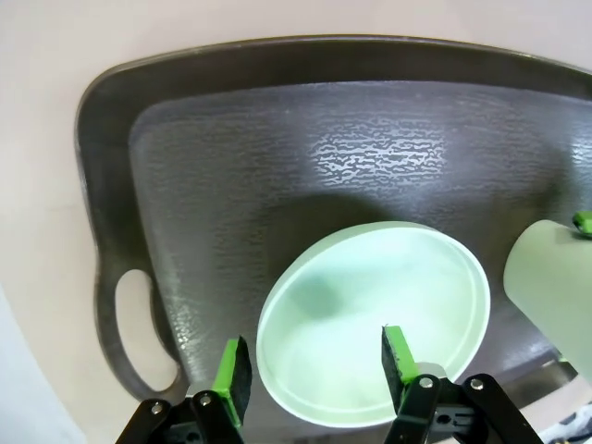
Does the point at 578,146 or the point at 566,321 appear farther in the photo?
the point at 578,146

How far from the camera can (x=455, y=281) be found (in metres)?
0.16

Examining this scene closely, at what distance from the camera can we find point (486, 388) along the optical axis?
0.08 metres

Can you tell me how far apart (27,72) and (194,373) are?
0.22 meters

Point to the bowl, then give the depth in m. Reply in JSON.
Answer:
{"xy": [370, 325], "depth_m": 0.187}

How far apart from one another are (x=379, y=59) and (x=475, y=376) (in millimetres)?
137

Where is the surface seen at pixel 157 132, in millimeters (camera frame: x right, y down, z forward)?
(-69, -47, 155)

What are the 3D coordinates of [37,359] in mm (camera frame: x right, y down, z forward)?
(-204, 105, 195)

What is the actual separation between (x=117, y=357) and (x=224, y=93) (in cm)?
14.9

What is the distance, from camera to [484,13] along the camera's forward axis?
5.84 inches

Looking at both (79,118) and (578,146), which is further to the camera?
(578,146)

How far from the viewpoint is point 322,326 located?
0.599 ft

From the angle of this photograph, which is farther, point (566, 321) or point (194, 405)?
point (566, 321)

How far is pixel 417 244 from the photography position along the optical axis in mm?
162

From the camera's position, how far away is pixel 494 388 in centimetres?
8.1

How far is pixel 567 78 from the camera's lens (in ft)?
0.47

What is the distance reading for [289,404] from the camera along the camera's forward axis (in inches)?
5.77

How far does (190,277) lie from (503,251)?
199 millimetres
